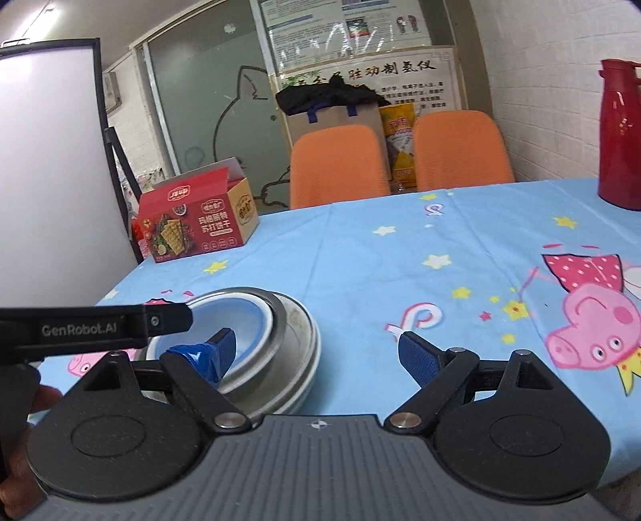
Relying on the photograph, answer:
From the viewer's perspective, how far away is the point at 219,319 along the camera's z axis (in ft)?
0.83

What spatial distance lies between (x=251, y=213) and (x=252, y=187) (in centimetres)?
115.5

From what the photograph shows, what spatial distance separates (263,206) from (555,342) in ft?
5.55

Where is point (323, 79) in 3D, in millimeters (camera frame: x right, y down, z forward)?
(12, -906, 1307)

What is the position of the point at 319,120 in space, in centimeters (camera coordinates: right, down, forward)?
(-0.9, -62.0, 123.6)

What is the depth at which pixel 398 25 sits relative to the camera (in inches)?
42.71

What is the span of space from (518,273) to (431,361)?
0.28 m

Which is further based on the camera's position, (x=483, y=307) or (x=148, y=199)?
(x=148, y=199)

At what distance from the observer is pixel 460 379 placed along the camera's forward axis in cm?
7.3

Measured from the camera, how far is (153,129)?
1.59m

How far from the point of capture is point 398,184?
4.153 feet

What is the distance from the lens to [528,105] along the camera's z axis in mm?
818

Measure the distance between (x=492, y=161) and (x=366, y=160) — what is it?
0.47 m

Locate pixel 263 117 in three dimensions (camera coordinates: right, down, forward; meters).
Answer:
(-0.314, -0.781, 1.487)

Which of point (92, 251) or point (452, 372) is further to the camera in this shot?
point (92, 251)

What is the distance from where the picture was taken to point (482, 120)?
2.965 feet

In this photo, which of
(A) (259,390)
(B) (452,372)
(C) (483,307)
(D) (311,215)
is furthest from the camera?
(D) (311,215)

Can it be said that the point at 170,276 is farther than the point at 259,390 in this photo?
Yes

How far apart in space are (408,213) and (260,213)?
4.473 ft

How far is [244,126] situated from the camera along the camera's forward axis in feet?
5.02

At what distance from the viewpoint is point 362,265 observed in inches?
15.80

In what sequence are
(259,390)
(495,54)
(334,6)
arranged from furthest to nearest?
(334,6)
(495,54)
(259,390)

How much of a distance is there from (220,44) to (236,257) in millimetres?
1489
